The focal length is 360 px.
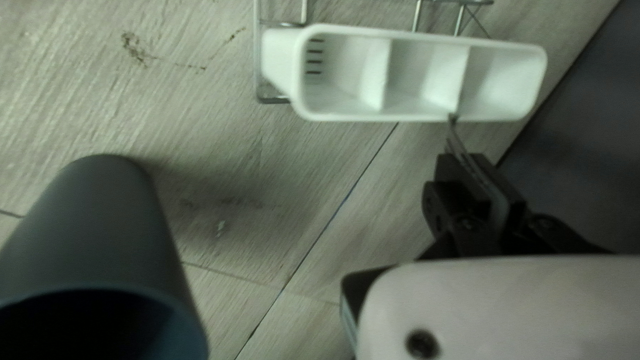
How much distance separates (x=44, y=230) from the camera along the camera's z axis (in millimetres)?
138

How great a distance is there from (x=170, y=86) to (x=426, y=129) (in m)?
0.23

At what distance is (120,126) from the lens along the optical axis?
227 millimetres

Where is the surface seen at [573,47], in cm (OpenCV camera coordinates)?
(27.4, -13.9, 38.2)

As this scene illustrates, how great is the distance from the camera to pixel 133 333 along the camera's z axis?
187mm

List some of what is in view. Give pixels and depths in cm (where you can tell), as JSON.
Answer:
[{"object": "dark utensil", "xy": [454, 132]}, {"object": "cup", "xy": [100, 227], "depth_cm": 14.7}, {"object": "white caddy", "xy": [427, 77], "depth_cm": 19.9}]

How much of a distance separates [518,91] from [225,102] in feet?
0.60

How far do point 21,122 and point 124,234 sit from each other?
0.12m

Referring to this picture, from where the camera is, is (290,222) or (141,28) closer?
(141,28)

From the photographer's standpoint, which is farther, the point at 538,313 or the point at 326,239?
the point at 326,239

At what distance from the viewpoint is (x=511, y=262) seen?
0.272 feet

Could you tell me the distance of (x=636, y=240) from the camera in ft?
1.14

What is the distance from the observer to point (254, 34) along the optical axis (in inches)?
9.35

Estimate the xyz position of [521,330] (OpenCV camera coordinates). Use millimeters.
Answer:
(39, 29, 68)

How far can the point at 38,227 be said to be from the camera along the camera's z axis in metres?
0.14

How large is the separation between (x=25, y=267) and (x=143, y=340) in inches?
3.29

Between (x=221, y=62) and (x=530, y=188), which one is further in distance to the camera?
(x=530, y=188)

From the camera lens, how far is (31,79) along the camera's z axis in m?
0.20
